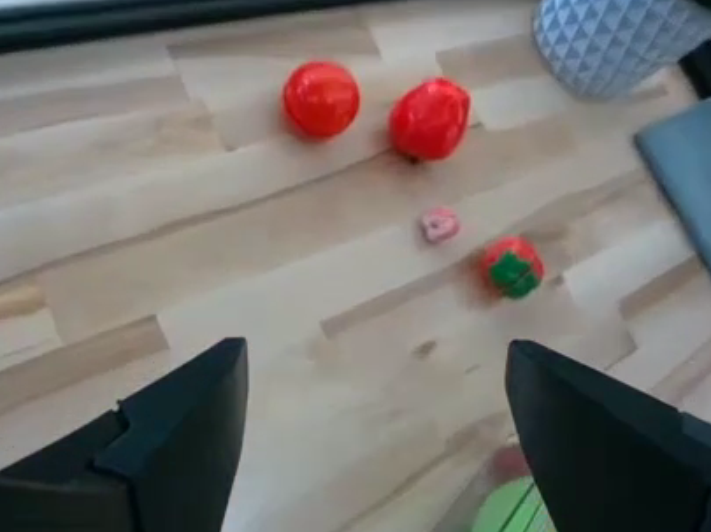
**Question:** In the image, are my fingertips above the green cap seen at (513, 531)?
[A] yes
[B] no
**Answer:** A

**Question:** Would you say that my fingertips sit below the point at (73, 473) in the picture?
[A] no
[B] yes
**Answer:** A

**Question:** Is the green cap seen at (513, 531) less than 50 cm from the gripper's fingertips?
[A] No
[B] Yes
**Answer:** B

